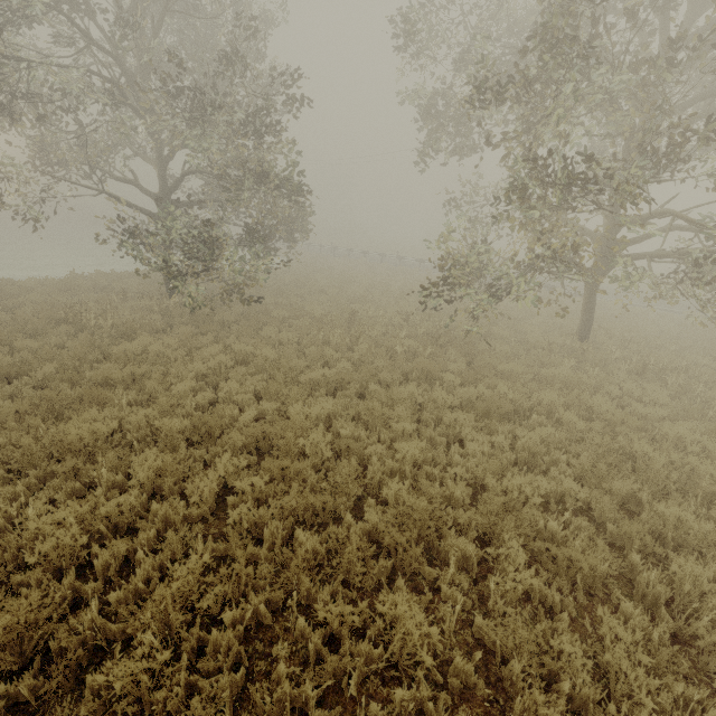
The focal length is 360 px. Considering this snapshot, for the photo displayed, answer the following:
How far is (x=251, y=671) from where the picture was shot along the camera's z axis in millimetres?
3363

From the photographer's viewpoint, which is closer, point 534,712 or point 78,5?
point 534,712

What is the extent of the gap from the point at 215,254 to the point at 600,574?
12.2 metres

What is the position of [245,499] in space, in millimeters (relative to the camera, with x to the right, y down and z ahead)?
(-1603, 2018, 5105)

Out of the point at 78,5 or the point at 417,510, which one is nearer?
the point at 417,510

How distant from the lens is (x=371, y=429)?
7.07 metres

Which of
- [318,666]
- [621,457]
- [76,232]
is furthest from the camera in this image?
[76,232]

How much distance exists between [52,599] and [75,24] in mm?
13840

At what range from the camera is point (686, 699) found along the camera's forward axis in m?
3.18

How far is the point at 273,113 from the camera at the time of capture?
1647 cm

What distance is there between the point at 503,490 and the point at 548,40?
28.9 feet

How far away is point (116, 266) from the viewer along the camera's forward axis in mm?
24922

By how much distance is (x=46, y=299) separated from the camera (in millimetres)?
13812

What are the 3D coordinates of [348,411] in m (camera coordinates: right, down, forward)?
(-0.20, 1.09, 7.34)

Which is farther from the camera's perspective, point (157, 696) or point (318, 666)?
point (318, 666)

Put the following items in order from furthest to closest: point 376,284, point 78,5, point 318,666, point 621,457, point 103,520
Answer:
point 376,284 → point 78,5 → point 621,457 → point 103,520 → point 318,666

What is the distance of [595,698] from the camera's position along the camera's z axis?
3.16 m

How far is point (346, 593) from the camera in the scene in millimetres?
3996

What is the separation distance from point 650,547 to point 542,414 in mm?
3636

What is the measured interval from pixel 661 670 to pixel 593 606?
0.82 metres

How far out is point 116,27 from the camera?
31.5 feet

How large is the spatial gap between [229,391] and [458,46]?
46.0ft
